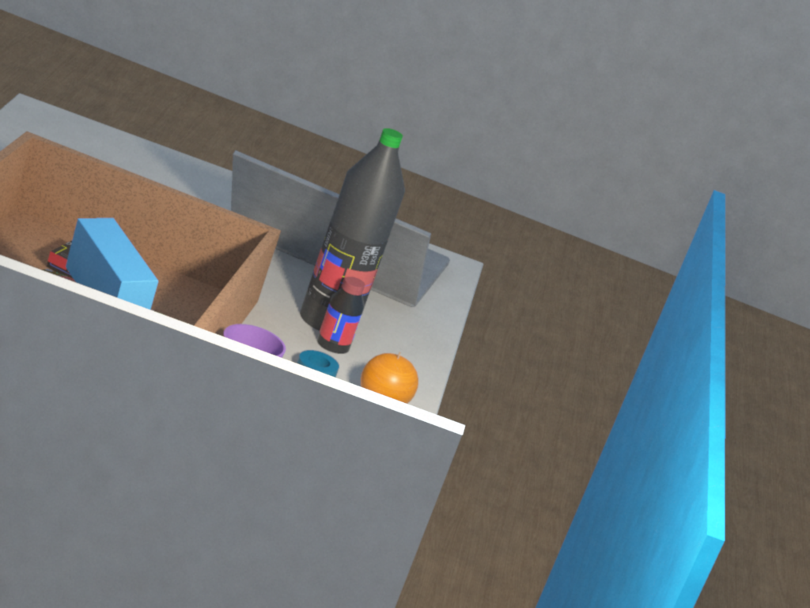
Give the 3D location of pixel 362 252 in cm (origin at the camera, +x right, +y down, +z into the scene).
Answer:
(-6.1, -7.4, 277.9)

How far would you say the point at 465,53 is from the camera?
18.771 ft

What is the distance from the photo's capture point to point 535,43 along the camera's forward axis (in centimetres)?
566.4

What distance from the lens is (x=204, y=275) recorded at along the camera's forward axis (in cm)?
284.1

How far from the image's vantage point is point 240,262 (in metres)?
2.82

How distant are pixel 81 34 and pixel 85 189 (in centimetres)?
324.8

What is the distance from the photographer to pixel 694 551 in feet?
7.09

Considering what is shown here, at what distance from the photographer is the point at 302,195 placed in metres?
2.89

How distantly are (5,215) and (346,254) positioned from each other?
1.657ft

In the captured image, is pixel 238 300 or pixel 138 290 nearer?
pixel 138 290

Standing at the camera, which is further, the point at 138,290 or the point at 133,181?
the point at 133,181

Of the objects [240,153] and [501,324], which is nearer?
[240,153]

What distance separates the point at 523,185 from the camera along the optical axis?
583.2 cm

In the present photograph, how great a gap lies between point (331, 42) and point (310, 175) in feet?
1.48

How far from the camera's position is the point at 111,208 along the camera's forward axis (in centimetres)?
283.2

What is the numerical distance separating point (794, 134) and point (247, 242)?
3.12 m

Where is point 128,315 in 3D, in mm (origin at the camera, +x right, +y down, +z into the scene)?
(-277, 11, 1946)
